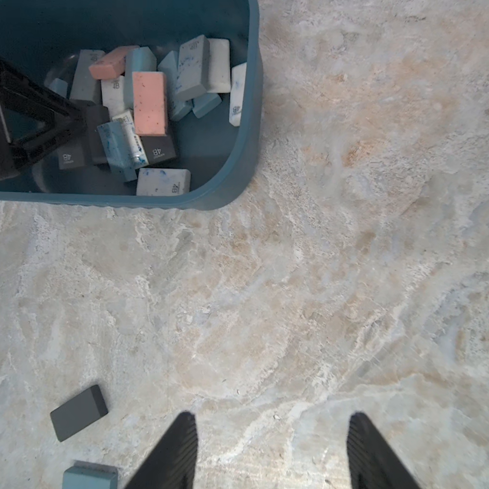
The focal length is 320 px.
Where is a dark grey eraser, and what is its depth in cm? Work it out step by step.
Pixel: (83, 410)
Endpoints: (54, 427), (103, 397)
Span in the image = sqrt((103 - 54)**2 + (427 - 397)**2) = 57 px
Actual span ~ 4.7 cm
Depth = focal length * actual span / span in the image = 320 * 4.7 / 57 = 26.4 cm
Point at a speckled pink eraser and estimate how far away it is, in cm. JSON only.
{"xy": [150, 111], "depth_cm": 25.4}
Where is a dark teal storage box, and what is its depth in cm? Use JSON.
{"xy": [138, 4], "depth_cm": 25.6}
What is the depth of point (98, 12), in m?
0.266
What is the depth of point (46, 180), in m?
0.303
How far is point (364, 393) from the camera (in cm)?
22.7
